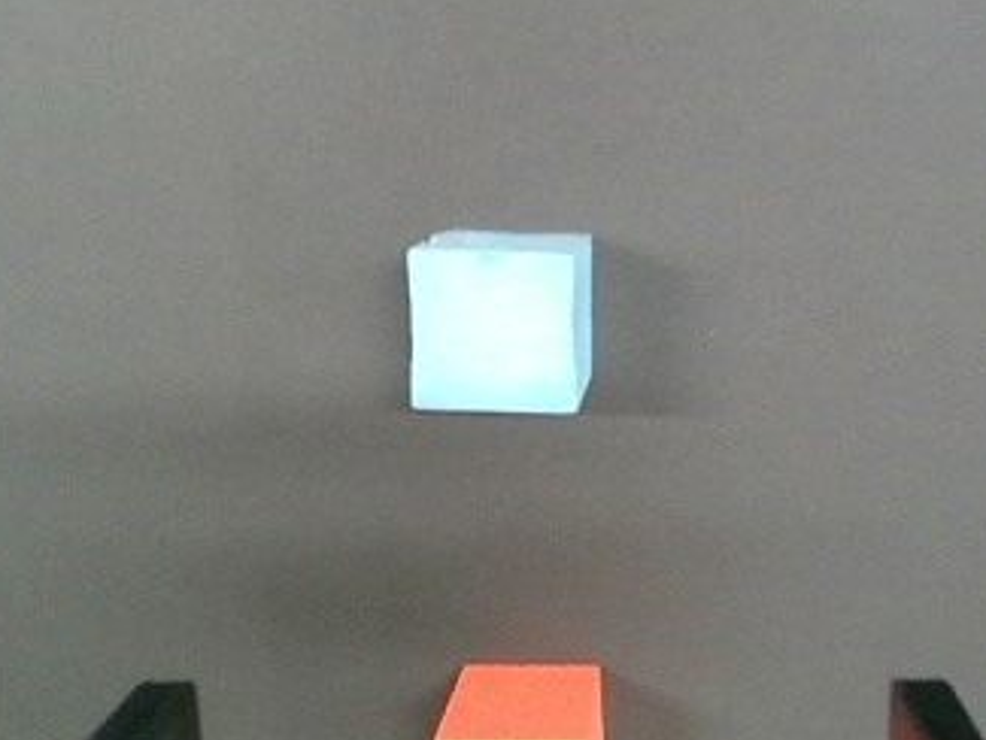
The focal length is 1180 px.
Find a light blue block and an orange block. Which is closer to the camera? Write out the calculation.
Light blue block: pixel (502, 301), depth ≈ 41.5 cm
Orange block: pixel (520, 735), depth ≈ 45.7 cm
Depths: 41.5 < 45.7
Answer: light blue block
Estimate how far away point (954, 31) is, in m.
0.45
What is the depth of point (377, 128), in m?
0.47
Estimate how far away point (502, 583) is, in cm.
50.1
